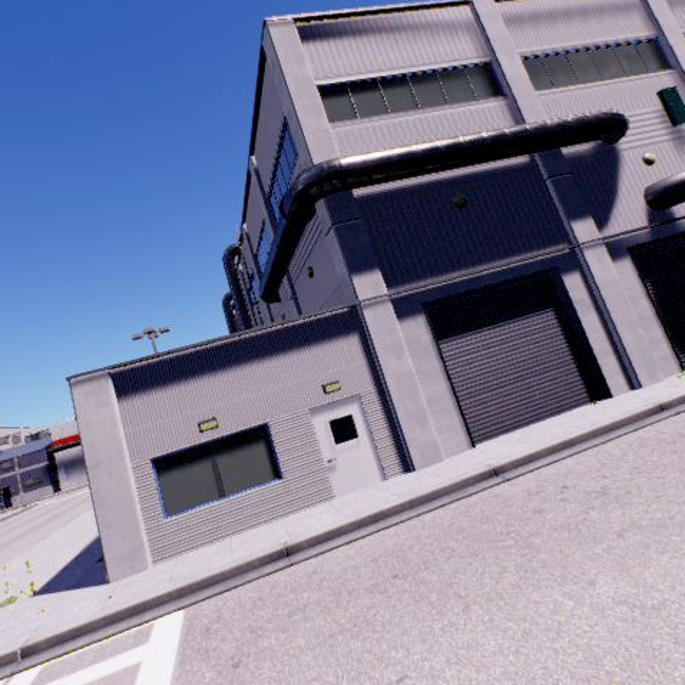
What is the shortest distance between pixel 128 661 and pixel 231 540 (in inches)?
167

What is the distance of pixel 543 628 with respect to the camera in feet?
17.3

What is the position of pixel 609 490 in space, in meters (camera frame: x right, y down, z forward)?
(4.52, 2.49, 8.53)

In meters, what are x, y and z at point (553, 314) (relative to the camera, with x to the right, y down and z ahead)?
(6.82, -0.98, 15.67)

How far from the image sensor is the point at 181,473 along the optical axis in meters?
11.7

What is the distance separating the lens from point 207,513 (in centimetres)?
1163

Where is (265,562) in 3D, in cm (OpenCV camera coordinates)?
(-159, 439, 948)

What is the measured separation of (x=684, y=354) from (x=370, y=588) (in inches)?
586

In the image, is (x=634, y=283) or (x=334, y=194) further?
(x=634, y=283)

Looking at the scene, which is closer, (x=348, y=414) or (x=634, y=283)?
(x=348, y=414)

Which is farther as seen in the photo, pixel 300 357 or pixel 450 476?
pixel 300 357

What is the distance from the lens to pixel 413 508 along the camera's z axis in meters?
10.5

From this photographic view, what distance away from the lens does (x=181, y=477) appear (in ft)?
38.4

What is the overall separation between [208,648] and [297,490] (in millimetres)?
5548

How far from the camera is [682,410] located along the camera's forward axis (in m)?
12.2

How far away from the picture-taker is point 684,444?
9813 mm

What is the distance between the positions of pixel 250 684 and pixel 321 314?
906 centimetres

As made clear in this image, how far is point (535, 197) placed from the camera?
16001 mm

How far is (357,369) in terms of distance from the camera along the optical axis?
13302 mm

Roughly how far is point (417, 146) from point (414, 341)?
19.5 ft

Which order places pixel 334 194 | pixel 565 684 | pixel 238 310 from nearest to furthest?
pixel 565 684
pixel 334 194
pixel 238 310

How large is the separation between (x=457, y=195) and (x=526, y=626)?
41.3 feet

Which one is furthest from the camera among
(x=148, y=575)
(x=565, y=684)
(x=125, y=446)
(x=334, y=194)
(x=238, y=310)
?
(x=238, y=310)
